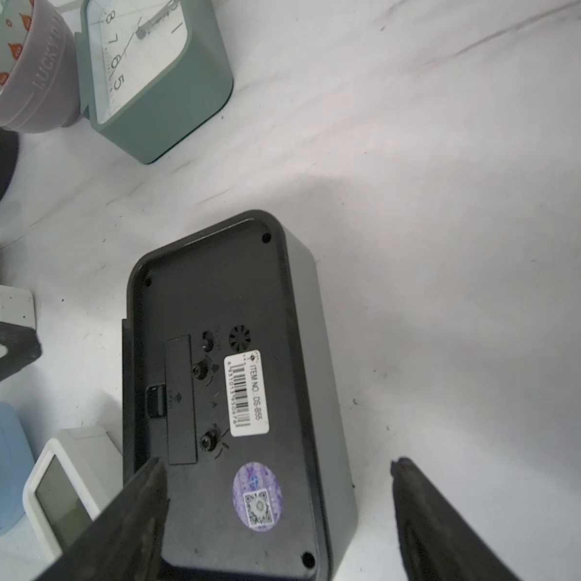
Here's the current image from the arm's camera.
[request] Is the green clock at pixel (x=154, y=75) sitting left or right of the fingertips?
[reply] left
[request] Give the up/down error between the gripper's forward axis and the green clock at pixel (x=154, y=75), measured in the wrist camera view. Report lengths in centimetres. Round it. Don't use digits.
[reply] eleven centimetres up
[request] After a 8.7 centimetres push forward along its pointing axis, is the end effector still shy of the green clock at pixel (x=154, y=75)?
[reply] yep
